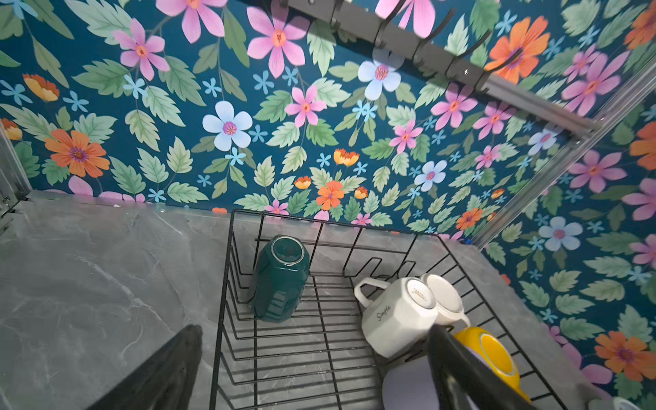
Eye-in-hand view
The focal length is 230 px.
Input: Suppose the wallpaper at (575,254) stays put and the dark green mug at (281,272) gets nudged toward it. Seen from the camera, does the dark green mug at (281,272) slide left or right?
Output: Right
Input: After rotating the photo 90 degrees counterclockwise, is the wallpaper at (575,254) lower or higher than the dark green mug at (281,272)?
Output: Higher
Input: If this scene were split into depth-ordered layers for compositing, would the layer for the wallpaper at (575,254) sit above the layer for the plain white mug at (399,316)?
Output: No
